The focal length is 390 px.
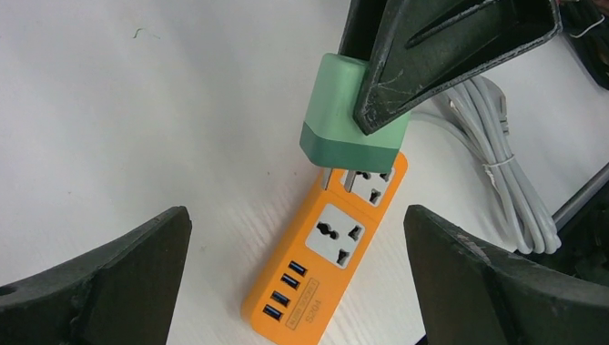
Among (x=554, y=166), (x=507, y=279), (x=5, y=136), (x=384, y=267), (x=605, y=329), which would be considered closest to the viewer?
(x=605, y=329)

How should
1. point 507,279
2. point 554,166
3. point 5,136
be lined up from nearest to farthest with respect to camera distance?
point 507,279, point 5,136, point 554,166

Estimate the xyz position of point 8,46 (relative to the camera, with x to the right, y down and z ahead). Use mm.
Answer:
(-190, -81, 248)

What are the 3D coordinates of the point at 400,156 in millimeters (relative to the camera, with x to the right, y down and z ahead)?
(71, -12, 291)

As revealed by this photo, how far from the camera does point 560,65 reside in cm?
40.6

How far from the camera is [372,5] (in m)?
0.17

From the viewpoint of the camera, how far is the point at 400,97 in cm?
15.5

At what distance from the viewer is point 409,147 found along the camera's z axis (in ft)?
1.09

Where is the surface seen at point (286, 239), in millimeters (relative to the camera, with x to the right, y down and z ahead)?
(-13, 46, 271)

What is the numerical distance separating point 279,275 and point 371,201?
0.09 meters

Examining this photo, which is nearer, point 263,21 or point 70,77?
point 70,77

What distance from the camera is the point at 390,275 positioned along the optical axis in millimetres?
308

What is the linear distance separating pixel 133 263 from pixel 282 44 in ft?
0.81

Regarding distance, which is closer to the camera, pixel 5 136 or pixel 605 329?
pixel 605 329

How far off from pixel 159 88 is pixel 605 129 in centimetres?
44.1

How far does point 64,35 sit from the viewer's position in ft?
0.85

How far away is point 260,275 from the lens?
272mm

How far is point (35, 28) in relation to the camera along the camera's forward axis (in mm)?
254

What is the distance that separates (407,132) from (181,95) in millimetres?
184

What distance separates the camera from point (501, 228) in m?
0.35

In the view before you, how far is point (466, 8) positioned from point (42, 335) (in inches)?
6.05

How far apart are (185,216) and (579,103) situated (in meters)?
0.43

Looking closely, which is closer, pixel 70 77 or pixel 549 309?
pixel 549 309
